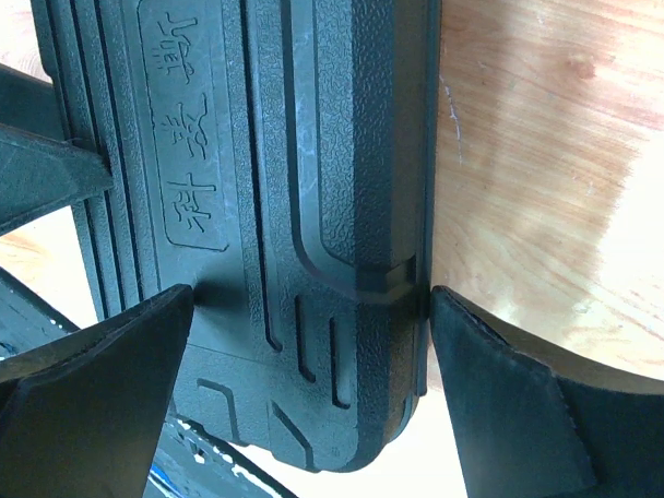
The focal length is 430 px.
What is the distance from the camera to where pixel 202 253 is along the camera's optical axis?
146 mm

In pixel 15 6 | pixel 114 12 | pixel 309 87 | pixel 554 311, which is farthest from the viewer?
pixel 15 6

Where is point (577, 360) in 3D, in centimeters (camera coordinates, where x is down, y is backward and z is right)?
(2.2, -8.4, 4.8)

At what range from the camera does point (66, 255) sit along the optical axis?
0.299 metres

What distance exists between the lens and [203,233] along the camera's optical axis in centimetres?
14.3

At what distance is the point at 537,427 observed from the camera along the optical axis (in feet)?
0.246

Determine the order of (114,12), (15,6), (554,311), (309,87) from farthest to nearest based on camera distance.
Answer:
(15,6), (554,311), (114,12), (309,87)

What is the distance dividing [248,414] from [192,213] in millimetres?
77

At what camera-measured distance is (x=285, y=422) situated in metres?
0.151

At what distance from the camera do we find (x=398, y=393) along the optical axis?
13.7cm

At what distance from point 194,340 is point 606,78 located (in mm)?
169

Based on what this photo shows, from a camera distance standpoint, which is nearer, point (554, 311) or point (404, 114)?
point (404, 114)

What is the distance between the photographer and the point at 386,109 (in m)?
0.108

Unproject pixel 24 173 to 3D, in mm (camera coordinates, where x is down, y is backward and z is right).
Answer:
(-26, -144, -107)

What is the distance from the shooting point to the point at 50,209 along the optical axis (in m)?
0.152

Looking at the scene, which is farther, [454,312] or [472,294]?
[472,294]

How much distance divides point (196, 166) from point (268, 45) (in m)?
0.046

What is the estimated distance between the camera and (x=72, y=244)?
0.958 feet

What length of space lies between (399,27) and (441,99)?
0.062 metres

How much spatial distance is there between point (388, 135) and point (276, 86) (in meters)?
0.034

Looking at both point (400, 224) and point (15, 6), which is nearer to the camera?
point (400, 224)

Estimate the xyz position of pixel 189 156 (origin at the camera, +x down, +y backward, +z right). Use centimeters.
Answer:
(-3.0, -13.7, -4.7)

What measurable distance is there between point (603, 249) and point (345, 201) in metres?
0.101
